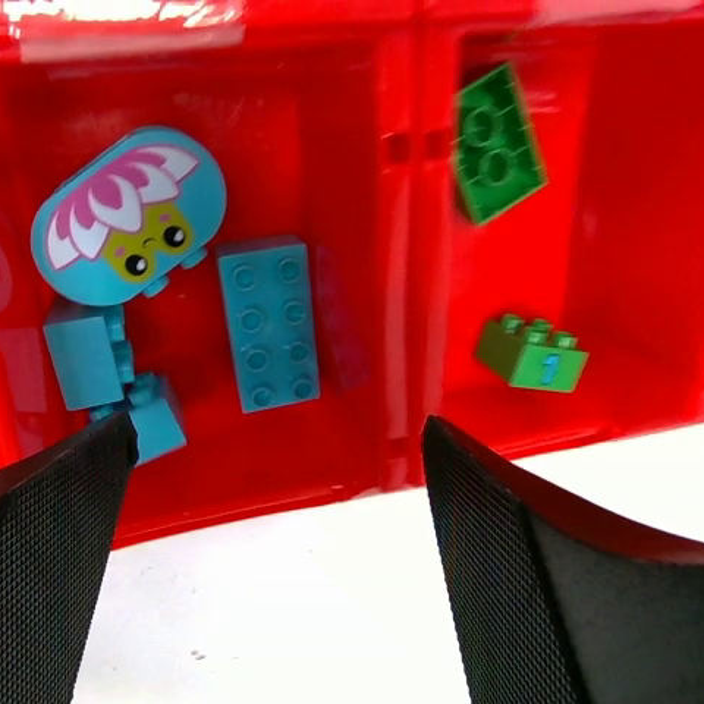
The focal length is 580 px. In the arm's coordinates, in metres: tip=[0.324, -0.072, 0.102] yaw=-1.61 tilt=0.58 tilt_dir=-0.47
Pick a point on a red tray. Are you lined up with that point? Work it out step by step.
Red tray: at (407, 367)
Spot straight below the gripper: (235, 342)
Offset right in the picture ≈ 0.041 m
Offset up in the picture ≈ 0.008 m, ignoring height (the point only appears below the landing spot because of the viewpoint)
Picture right, in the arm's axes = (cos(yaw), sin(yaw)) = (cos(-1.61), sin(-1.61)) = (-0.039, -0.999)
Picture up, in the arm's axes = (-sin(yaw), cos(yaw)) = (0.999, -0.039)
Move = offset right · picture right + offset up · picture up = 0.041 · (-0.039, -0.999) + 0.008 · (0.999, -0.039) = (0.006, -0.041) m
Goal = tip + move = (0.324, -0.072) + (0.006, -0.041) = (0.330, -0.113) m
Length of the move = √(0.006² + (-0.041)²) = 0.041 m
Lined up (within 0.02 m)? 0.041 ≥ 0.02, so no
